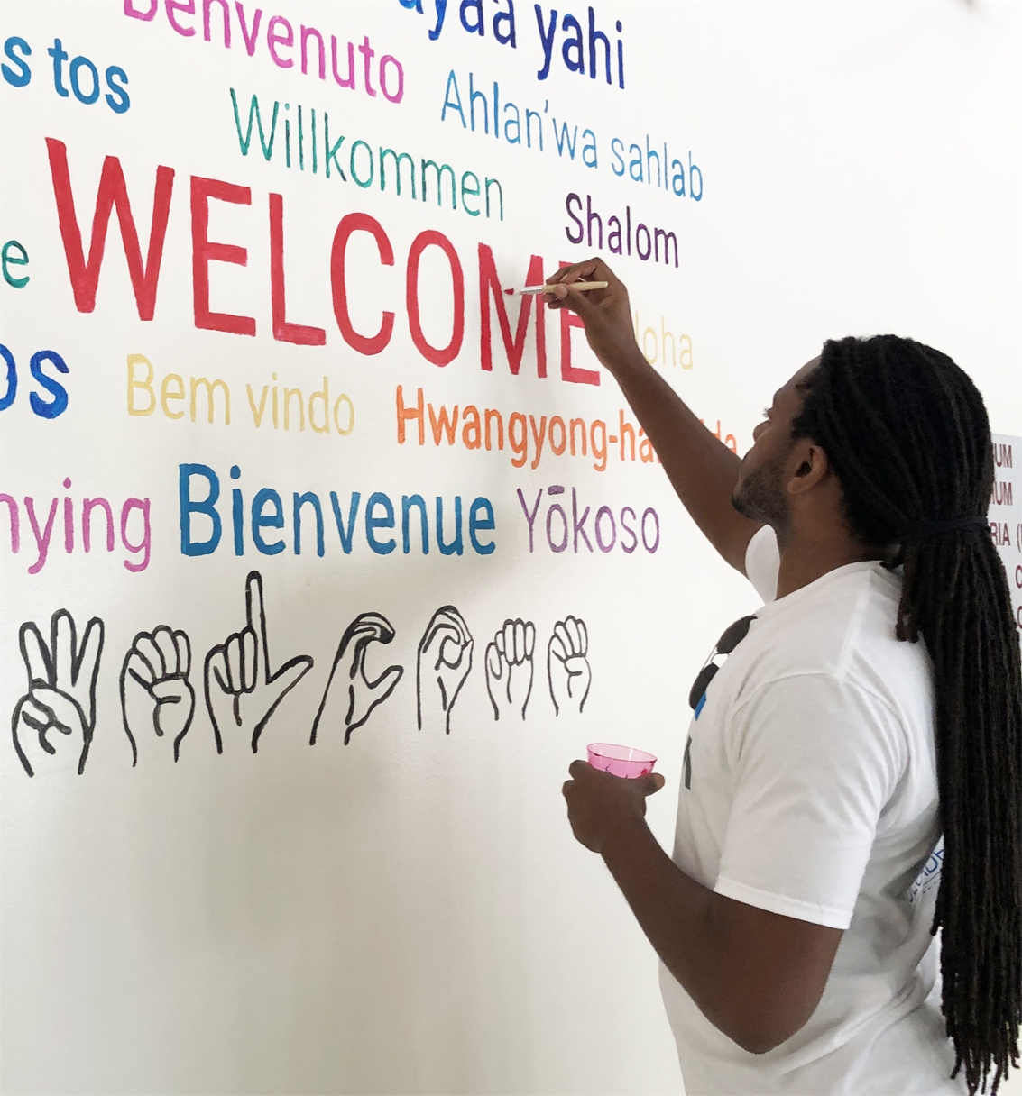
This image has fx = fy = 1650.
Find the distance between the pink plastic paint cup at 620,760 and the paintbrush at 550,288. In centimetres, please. 64.7 centimetres
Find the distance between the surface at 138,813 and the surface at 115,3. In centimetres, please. 90.0 centimetres
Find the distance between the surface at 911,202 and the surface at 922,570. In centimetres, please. 126.6 centimetres
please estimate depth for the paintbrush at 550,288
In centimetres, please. 218.0 centimetres
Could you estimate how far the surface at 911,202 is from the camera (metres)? 2.845 metres
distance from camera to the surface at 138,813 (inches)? 71.5 inches
